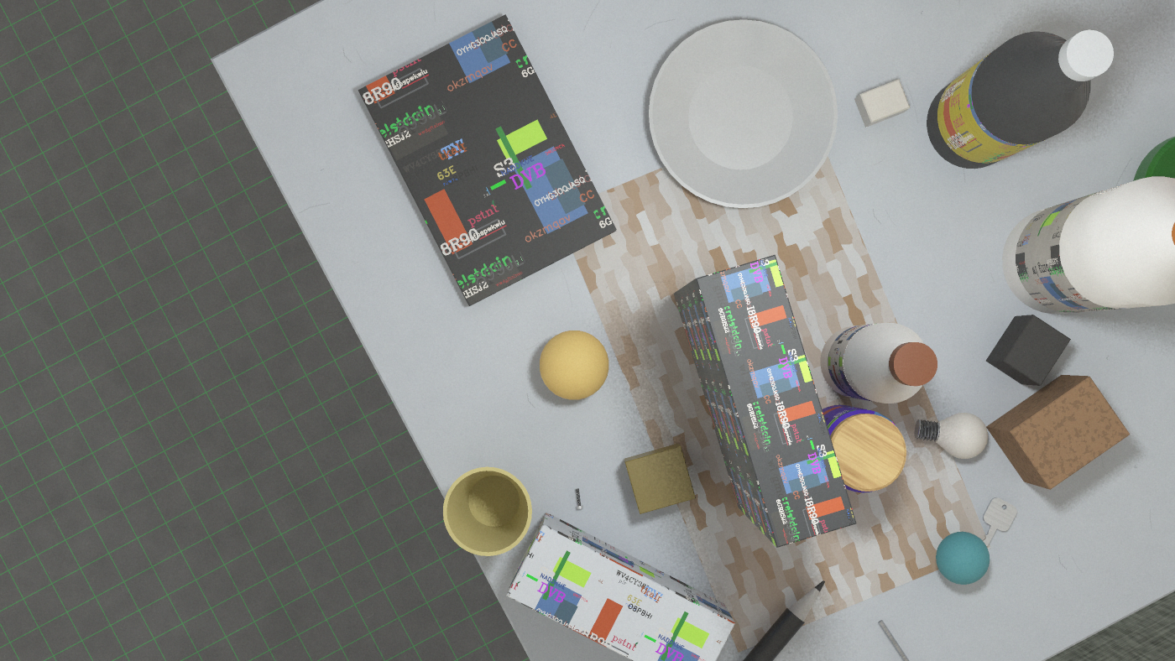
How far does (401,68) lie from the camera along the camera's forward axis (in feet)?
4.165

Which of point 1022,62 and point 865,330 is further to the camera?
point 865,330

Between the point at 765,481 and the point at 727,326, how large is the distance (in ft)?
0.346

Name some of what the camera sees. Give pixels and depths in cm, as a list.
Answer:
- ball (574, 365): 122.3 cm

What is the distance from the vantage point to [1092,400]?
120.6 cm

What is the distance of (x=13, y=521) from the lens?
7.150ft

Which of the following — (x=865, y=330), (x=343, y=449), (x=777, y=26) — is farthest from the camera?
(x=343, y=449)

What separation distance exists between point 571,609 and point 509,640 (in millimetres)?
1023

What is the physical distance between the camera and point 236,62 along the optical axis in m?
1.284

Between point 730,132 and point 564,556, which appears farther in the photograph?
point 730,132

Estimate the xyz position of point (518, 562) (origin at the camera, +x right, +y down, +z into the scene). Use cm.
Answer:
(-5.7, 19.2, 127.8)

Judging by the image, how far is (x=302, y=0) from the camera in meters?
2.189

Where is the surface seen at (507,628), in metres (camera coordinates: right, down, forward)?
(-0.113, 0.421, 2.177)

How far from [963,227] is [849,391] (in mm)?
193

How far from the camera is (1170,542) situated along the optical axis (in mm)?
1278

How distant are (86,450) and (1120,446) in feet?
4.799

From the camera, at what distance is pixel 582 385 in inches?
48.41

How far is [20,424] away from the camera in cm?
218.1
